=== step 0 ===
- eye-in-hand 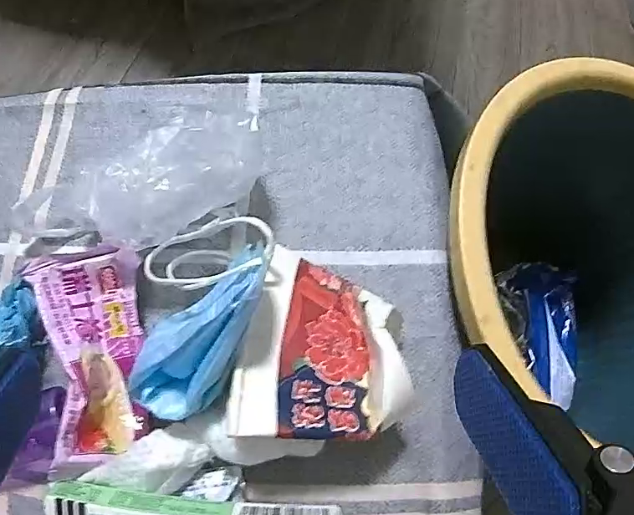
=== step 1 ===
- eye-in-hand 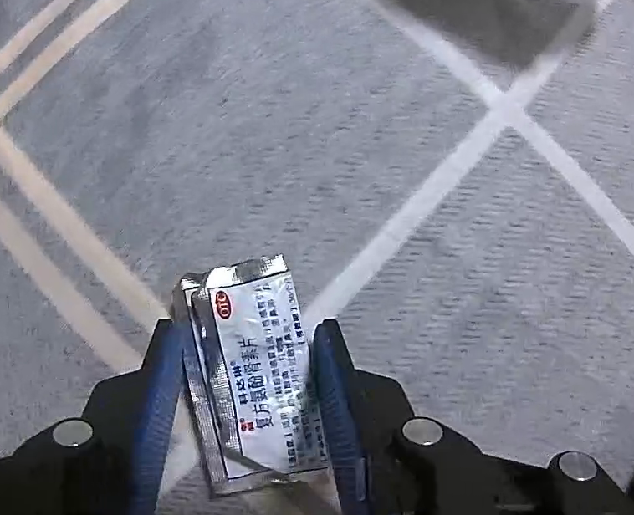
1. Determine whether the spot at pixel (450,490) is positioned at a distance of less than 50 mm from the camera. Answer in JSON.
{"answer": false}
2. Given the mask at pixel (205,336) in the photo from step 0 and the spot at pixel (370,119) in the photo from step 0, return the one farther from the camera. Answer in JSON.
{"answer": "spot at pixel (370,119) in the photo from step 0"}
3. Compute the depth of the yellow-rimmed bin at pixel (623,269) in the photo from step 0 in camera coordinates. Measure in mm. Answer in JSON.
{"answer_mm": 408}
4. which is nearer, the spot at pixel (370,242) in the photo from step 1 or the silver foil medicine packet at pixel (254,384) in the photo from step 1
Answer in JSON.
{"answer": "silver foil medicine packet at pixel (254,384) in the photo from step 1"}
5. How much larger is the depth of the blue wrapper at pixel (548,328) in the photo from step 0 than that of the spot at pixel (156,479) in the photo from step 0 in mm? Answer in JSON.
{"answer_mm": 221}
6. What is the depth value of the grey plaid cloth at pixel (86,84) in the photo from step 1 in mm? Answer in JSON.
{"answer_mm": 138}
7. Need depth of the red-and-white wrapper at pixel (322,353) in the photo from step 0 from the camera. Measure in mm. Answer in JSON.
{"answer_mm": 215}
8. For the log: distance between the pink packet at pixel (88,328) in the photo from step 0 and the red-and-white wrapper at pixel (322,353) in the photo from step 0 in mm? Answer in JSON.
{"answer_mm": 112}
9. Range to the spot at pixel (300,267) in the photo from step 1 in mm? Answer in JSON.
{"answer_mm": 137}
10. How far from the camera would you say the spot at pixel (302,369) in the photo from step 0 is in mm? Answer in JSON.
{"answer_mm": 208}
